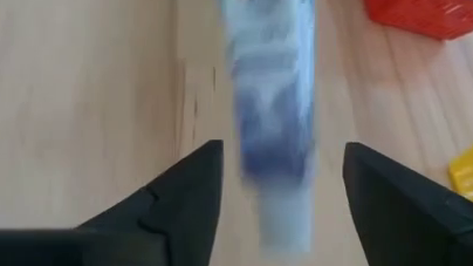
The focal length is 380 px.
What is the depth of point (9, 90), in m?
0.159
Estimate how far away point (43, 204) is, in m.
0.144
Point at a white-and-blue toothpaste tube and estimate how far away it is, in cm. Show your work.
Pixel: (267, 0)
Opposite edges: (234, 84), (313, 83)
Span in pixels = sqrt((313 - 234)**2 + (84 - 83)**2) = 79 px
Actual span ~ 2.3 cm
Distance from the camera = focal length * actual span / span in pixels = 380 * 2.3 / 79 = 11.1 cm
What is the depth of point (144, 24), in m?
0.205
